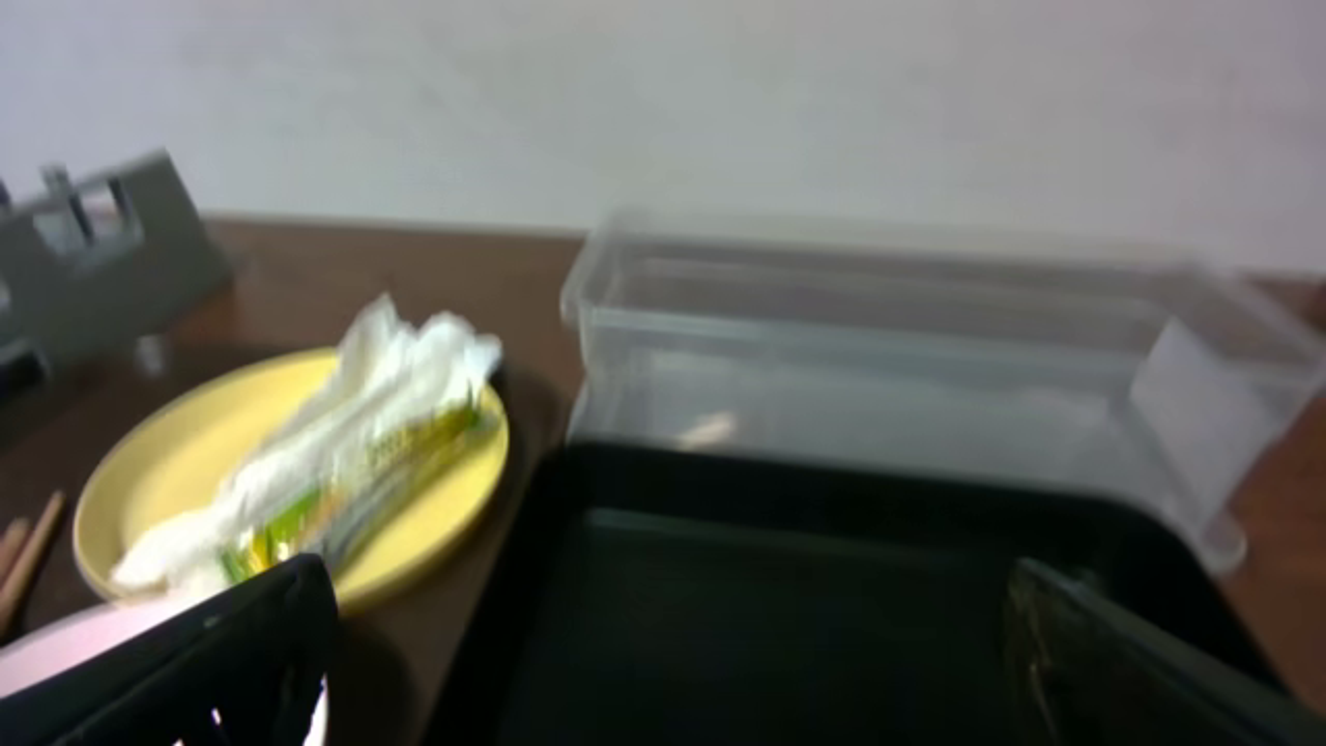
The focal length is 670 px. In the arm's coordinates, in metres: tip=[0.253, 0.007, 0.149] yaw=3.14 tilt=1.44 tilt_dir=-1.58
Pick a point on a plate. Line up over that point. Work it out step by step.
Plate: pixel (158, 475)
Going straight down, the gripper lands: below the picture
Error right in the picture ≈ -0.244 m
Error up in the picture ≈ 0.186 m
Picture right, in the arm's axes = (cos(yaw), sin(yaw)) = (cos(3.14), sin(3.14)) = (-1.000, 0.002)
Picture up, in the arm's axes = (-sin(yaw), cos(yaw)) = (-0.002, -1.000)
Move = error right * picture right + error up * picture up = -0.244 * (-1.000, 0.002) + 0.186 * (-0.002, -1.000) = (0.244, -0.186) m
Target = tip + move = (0.253, 0.007) + (0.244, -0.186) = (0.497, -0.179) m
Distance to move = sqrt(0.244^2 + (-0.186)^2) = 0.307 m
Lined up before the move (within 0.02 m)? 0.307 >= 0.02, so no
